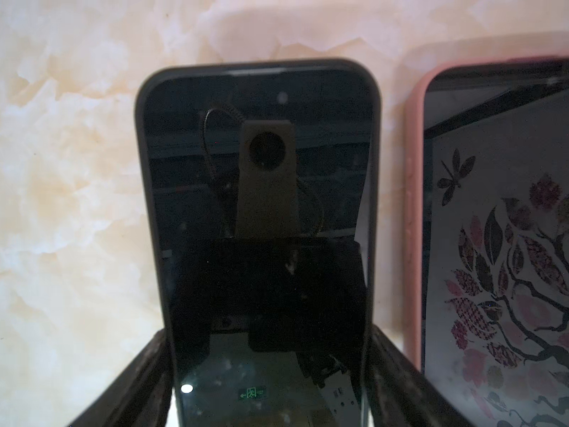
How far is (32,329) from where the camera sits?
4.58 inches

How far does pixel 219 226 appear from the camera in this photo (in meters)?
0.084

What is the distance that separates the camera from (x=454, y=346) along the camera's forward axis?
99mm

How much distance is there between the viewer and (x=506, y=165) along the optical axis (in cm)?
9.1

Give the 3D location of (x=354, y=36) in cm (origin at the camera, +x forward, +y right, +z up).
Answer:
(10.0, 2.9, 7.0)

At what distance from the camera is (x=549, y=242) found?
0.094m

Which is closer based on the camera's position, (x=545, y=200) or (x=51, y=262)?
(x=545, y=200)

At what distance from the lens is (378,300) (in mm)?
108

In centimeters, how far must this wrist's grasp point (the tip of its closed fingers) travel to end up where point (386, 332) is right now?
5.3

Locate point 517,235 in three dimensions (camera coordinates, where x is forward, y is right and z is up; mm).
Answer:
(94, 85, -7)

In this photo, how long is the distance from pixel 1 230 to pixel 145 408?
0.394 feet

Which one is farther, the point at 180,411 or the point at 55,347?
the point at 55,347

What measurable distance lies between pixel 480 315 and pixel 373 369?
4.6 centimetres

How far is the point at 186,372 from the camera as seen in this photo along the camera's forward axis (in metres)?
0.090

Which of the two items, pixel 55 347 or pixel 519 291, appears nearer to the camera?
pixel 519 291

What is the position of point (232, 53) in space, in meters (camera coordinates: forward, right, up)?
(0.102, -0.023, 0.066)

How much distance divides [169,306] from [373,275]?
0.258 ft

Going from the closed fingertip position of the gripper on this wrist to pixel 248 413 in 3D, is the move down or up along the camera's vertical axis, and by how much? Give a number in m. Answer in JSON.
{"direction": "down", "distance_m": 0.026}

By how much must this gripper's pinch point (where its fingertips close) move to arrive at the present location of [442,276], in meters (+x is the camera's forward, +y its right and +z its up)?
(0.000, 0.067, 0.024)

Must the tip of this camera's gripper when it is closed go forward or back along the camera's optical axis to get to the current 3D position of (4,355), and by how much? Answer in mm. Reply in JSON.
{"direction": "forward", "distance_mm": 22}

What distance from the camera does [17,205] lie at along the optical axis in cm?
11.1

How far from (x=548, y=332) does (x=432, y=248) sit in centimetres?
5.0

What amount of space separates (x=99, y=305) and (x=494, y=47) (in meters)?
0.203

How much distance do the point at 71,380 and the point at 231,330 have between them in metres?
0.101

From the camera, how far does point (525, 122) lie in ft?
0.294
